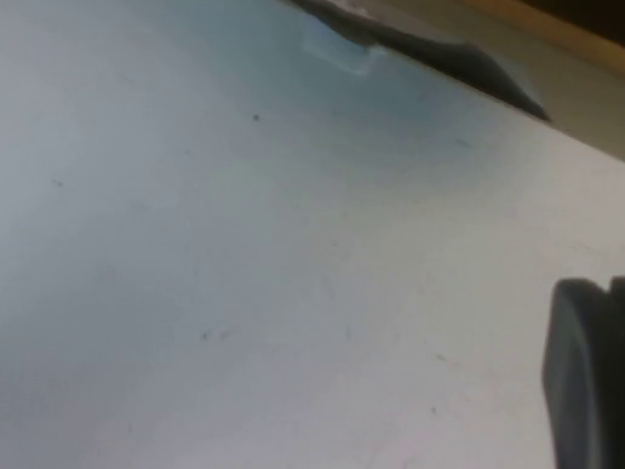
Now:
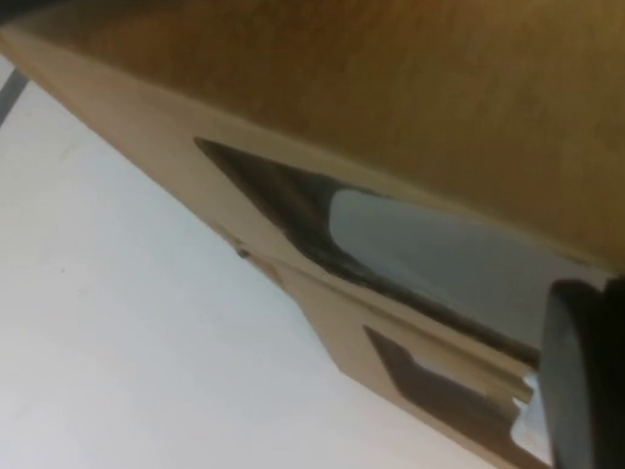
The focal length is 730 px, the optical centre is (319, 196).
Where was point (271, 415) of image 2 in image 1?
out of view
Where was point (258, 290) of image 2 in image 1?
out of view
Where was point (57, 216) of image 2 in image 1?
out of view
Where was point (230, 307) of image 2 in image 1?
out of view
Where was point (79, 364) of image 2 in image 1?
out of view
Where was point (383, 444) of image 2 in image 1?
out of view
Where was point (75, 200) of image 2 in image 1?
out of view
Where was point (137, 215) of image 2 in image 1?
out of view
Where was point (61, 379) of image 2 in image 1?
out of view
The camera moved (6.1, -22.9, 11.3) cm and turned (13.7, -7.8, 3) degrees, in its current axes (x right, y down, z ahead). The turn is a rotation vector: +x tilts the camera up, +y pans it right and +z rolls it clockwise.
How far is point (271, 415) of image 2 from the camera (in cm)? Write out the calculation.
In image 1: out of view, so can't triangulate
Estimated depth ≈ 41.6 cm
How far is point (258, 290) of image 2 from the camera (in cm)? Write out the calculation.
In image 1: out of view, so can't triangulate
Estimated depth ≈ 46.3 cm
